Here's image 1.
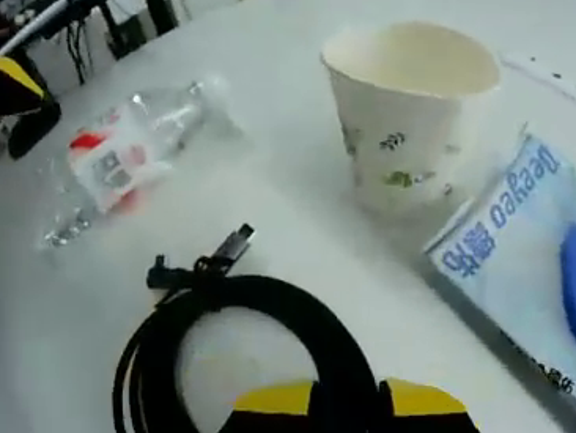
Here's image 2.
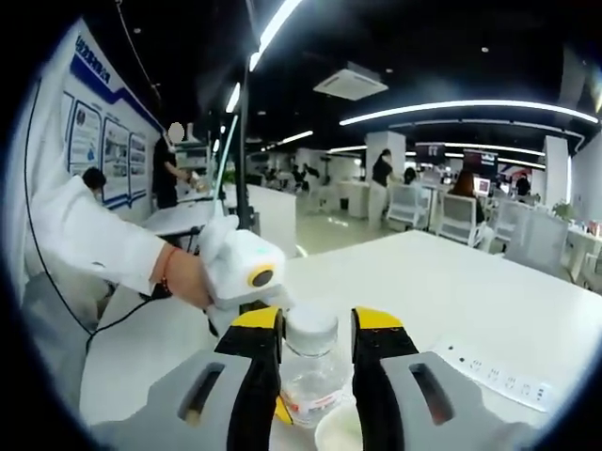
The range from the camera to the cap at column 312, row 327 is 4 in.
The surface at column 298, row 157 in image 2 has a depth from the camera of 205 in.
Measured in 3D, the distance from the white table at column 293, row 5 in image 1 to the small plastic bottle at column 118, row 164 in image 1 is 15 in.
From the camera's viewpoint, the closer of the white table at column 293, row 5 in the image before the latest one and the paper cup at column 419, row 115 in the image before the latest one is the paper cup.
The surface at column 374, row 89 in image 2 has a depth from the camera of 106 in.
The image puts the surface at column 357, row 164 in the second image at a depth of 209 in.
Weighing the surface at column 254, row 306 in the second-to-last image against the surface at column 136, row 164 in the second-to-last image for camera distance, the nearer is the surface at column 254, row 306 in the second-to-last image.
